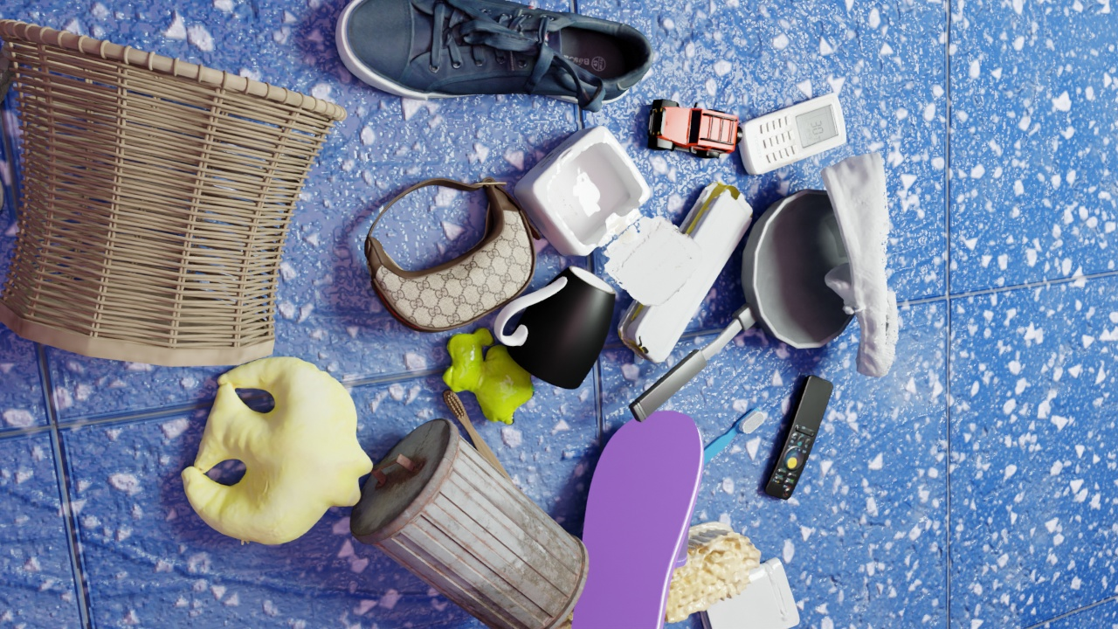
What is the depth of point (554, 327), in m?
0.72
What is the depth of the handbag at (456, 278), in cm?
75.6
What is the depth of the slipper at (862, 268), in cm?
86.9
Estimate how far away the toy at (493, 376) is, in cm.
79.3
